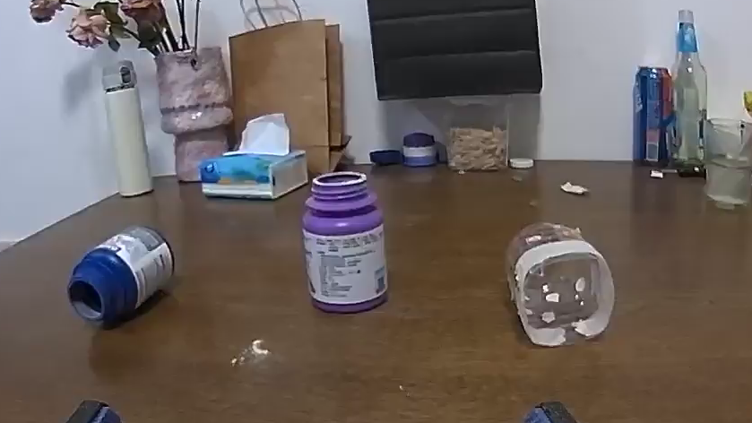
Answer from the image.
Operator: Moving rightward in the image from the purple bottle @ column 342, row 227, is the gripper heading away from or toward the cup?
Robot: toward
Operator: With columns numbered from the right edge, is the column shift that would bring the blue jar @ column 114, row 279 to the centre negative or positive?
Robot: negative
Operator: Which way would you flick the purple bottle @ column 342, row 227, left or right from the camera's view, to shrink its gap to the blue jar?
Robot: left
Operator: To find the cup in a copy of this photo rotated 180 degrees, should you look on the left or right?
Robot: left
